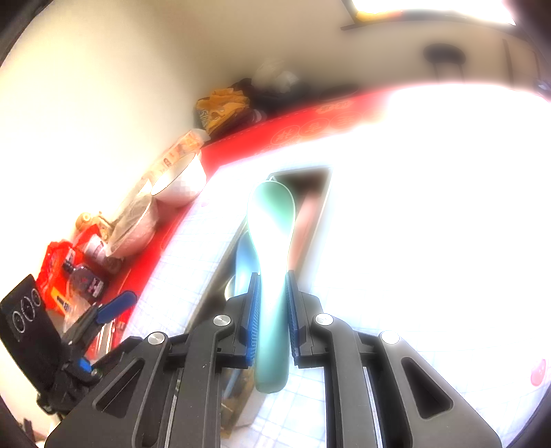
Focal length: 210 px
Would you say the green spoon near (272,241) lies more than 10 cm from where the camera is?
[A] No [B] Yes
[B] Yes
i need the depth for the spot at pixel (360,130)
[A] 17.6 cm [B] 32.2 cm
[B] 32.2 cm
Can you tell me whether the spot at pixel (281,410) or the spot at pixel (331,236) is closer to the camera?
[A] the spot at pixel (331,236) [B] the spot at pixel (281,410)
[B] the spot at pixel (281,410)
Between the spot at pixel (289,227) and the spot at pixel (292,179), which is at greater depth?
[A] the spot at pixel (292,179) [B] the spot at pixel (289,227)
[A] the spot at pixel (292,179)
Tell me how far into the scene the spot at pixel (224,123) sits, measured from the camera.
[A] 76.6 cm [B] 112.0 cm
[A] 76.6 cm
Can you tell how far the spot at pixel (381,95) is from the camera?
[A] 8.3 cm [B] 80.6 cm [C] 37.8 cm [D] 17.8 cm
[C] 37.8 cm
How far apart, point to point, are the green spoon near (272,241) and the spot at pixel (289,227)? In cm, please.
1.7 cm
